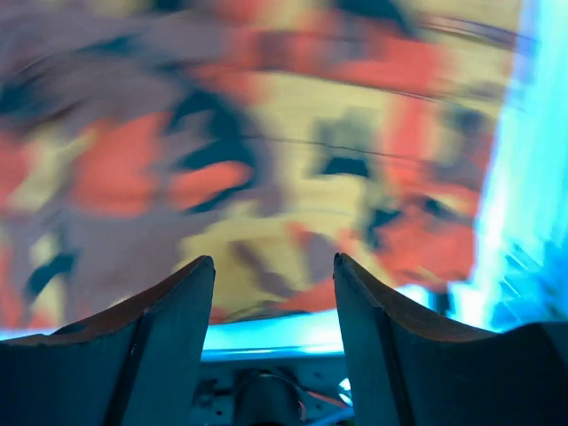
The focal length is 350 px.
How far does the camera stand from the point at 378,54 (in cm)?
23.8

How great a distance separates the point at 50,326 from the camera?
29.6 cm

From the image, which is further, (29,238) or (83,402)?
(29,238)

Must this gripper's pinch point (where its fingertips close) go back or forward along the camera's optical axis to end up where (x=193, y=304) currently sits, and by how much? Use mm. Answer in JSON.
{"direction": "back", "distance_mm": 35}

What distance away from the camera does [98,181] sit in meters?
0.256

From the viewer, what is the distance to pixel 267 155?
25.6 centimetres

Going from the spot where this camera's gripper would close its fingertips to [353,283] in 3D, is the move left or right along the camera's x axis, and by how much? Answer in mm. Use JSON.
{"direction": "right", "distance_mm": 26}

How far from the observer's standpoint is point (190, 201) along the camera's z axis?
0.867ft

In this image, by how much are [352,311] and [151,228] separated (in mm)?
206

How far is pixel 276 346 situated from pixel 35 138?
10.35 inches

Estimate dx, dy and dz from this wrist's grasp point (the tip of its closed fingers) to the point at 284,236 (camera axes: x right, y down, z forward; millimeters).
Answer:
(4, -3, 130)

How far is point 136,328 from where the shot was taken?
0.247 feet

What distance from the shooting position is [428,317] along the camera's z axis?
8.0 cm

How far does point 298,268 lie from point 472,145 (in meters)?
0.166

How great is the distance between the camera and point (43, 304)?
289 mm

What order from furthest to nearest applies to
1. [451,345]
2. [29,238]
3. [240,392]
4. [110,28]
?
[240,392] → [29,238] → [110,28] → [451,345]

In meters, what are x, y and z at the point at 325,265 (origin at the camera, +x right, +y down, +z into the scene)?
(0.033, 0.042, 0.290)

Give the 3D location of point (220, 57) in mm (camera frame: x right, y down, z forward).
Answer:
(-43, -105, 231)

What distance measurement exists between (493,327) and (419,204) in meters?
0.155

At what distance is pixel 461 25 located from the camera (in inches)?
9.40

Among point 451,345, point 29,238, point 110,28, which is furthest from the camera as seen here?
point 29,238

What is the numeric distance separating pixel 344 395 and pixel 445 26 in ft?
1.116

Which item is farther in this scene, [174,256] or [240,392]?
[240,392]

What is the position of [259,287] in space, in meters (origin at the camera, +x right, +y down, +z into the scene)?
(-0.022, 0.060, 0.294)

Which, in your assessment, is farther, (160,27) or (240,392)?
(240,392)

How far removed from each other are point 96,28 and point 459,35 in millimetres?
242

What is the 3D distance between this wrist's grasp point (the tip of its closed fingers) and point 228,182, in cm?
12.6
